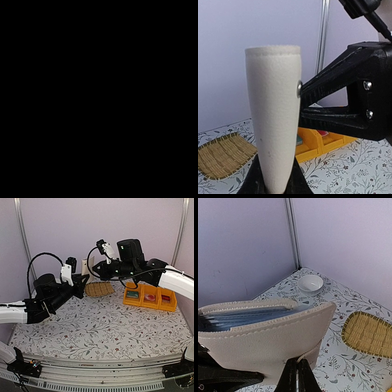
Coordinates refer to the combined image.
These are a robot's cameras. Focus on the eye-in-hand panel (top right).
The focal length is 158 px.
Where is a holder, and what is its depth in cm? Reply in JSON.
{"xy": [274, 124], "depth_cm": 5.3}
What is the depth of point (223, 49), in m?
0.55
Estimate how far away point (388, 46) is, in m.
0.09
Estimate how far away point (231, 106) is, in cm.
64.1
